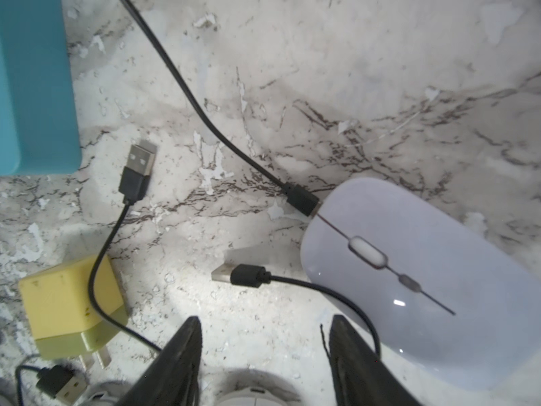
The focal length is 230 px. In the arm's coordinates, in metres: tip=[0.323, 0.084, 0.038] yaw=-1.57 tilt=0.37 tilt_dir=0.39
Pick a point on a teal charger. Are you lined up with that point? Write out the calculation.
Teal charger: pixel (4, 105)
Going straight down, the gripper lands at: (269, 292)
Gap right in the picture ~ -0.116 m
Gap up in the picture ~ 0.089 m
Picture right, in the arm's axes = (cos(yaw), sin(yaw)) = (cos(-1.57), sin(-1.57)) = (0.001, -1.000)
Picture up, in the arm's axes = (-sin(yaw), cos(yaw)) = (1.000, 0.001)
Move = gap right * picture right + gap up * picture up = -0.116 * (0.001, -1.000) + 0.089 * (1.000, 0.001) = (0.089, 0.116) m
Goal = tip + move = (0.323, 0.084) + (0.089, 0.116) = (0.412, 0.200) m
Distance to move = sqrt(0.089**2 + 0.116**2) = 0.146 m
Lined up (within 0.02 m)? 0.146 >= 0.02, so no
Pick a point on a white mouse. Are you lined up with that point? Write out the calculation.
White mouse: pixel (454, 305)
Going straight down, the gripper lands at: (269, 292)
Gap right in the picture ~ 0.076 m
Gap up in the picture ~ 0.013 m, after correcting for the viewing angle (in raw pixels, the point is below the landing spot)
Picture right, in the arm's axes = (cos(yaw), sin(yaw)) = (cos(-1.57), sin(-1.57)) = (0.001, -1.000)
Picture up, in the arm's axes = (-sin(yaw), cos(yaw)) = (1.000, 0.001)
Move = gap right * picture right + gap up * picture up = 0.076 * (0.001, -1.000) + 0.013 * (1.000, 0.001) = (0.013, -0.076) m
Goal = tip + move = (0.323, 0.084) + (0.013, -0.076) = (0.336, 0.008) m
Distance to move = sqrt(0.013**2 + (-0.076)**2) = 0.077 m
Lined up (within 0.02 m)? 0.077 >= 0.02, so no
